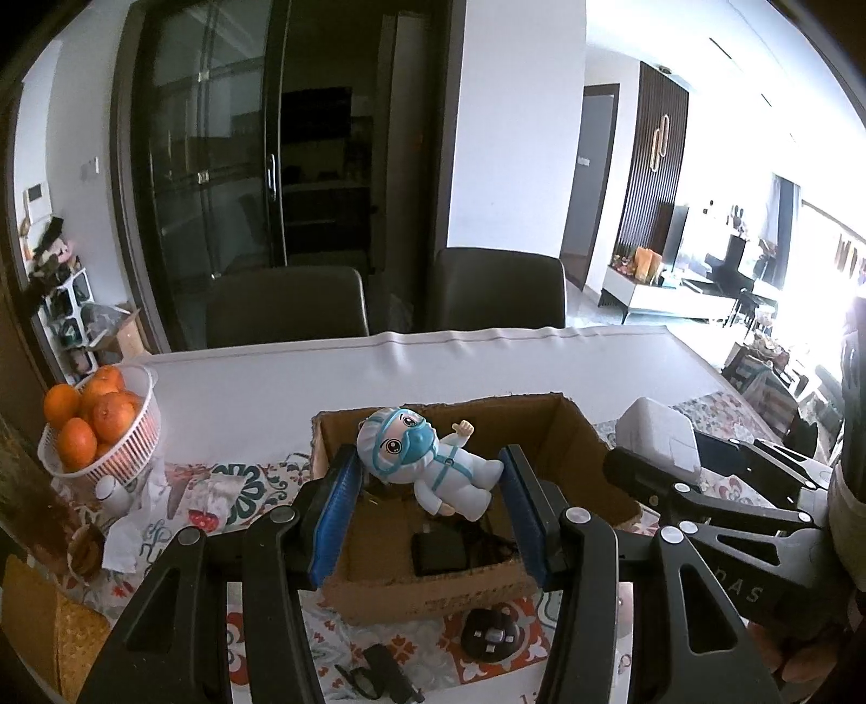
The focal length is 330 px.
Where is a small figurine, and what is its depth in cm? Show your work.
Pixel: (401, 448)
Opposite edges: (357, 449), (499, 477)
Apparent span = √((499 − 357)² + (477 − 449)²) = 145 px
Real span ≈ 4.8 cm
Depth = focal length × real span / apparent span = 330 × 4.8 / 145 = 10.9 cm
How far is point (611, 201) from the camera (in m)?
2.319
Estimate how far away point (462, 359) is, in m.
0.603
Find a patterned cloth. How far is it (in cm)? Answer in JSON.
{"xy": [428, 651], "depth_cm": 22.7}
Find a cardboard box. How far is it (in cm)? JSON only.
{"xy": [374, 585], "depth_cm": 15.8}
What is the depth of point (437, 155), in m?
1.188
